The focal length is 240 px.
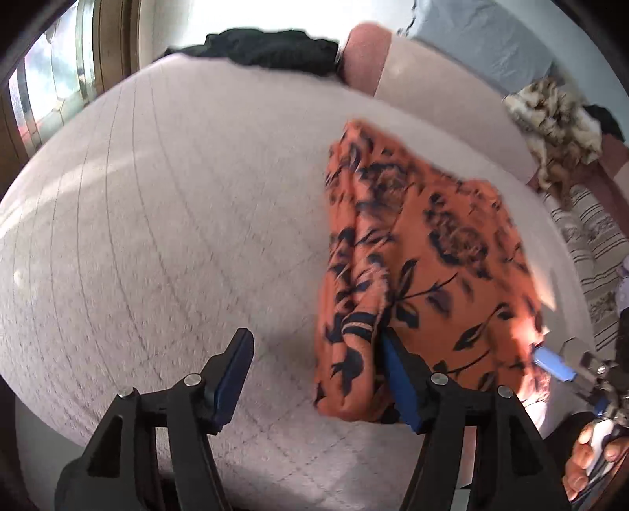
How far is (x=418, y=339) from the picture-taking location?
0.131m

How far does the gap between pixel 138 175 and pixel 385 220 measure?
25.2 cm

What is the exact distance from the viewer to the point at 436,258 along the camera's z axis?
0.532 ft

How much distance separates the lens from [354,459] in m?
0.129

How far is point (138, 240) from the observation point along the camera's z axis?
0.164 metres

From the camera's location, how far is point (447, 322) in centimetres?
13.9

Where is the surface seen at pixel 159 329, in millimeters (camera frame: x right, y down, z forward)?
(-107, 41, 139)

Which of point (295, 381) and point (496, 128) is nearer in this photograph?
point (295, 381)

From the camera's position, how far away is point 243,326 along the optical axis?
158 millimetres

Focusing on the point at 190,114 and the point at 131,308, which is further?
the point at 190,114

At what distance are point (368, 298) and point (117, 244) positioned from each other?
0.671 feet

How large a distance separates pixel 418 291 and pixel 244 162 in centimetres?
21.3

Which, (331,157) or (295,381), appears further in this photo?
(331,157)

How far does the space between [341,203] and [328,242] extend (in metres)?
0.038

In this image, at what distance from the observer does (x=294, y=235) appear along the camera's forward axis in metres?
0.206

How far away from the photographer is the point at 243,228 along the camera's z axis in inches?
7.70

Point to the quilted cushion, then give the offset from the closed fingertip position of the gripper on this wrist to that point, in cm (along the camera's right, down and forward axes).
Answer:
(157, 220), offset (-13.7, -7.8, 4.8)

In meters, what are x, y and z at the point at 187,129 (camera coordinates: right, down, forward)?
(-0.167, -0.186, 0.249)
